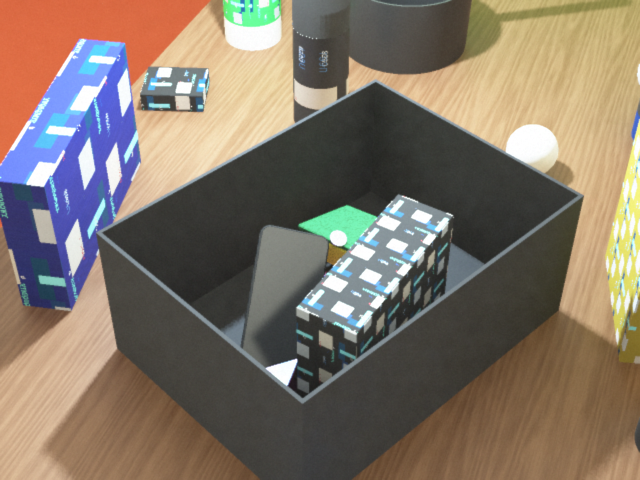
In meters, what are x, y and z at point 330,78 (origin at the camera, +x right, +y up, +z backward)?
(0.014, 0.215, -1.403)

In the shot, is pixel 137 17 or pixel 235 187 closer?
pixel 235 187

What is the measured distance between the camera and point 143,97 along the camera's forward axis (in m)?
1.484

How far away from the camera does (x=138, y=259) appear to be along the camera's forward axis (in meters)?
1.107

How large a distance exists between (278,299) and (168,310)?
0.140 m

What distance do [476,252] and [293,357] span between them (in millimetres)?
292

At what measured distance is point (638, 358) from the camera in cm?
114.2

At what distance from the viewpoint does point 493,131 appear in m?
1.466

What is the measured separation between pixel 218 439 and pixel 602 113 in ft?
2.512

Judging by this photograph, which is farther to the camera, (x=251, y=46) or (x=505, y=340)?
(x=251, y=46)

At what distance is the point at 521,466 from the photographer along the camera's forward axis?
3.433 feet

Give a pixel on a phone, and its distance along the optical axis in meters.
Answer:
(281, 291), 1.105 meters

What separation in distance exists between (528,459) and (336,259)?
297 millimetres

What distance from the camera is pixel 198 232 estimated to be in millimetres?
1155

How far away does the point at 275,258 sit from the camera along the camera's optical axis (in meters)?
1.110

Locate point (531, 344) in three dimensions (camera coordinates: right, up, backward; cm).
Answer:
(23.4, -11.6, -116.8)

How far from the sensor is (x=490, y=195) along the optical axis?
1.195 metres

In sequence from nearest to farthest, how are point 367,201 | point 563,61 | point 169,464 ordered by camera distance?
point 169,464 < point 367,201 < point 563,61
